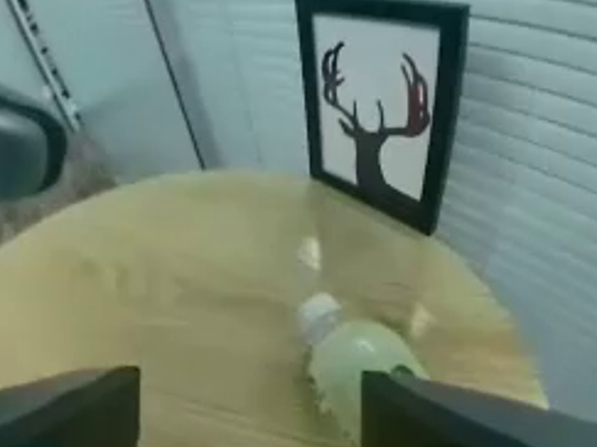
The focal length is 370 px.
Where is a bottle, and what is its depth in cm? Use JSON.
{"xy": [357, 357], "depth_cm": 20.3}
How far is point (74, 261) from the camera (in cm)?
37.4
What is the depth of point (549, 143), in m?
0.240
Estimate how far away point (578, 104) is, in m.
0.207
